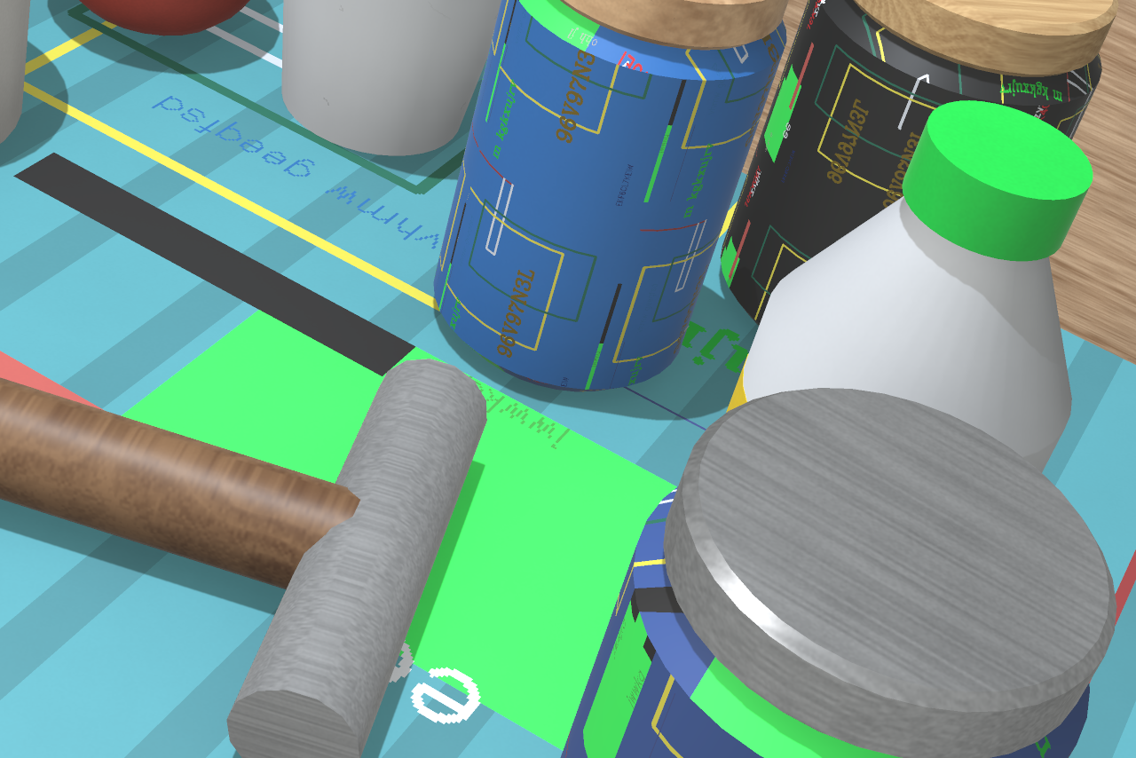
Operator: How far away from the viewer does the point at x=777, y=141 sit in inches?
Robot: 20.7 in
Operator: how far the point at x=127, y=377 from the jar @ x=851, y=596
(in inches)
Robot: 9.3 in
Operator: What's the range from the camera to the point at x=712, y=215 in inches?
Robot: 19.1 in
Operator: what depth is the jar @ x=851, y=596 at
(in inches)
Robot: 11.5 in
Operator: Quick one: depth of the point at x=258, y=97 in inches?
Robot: 22.9 in
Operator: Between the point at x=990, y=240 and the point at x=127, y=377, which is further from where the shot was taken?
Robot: the point at x=127, y=377
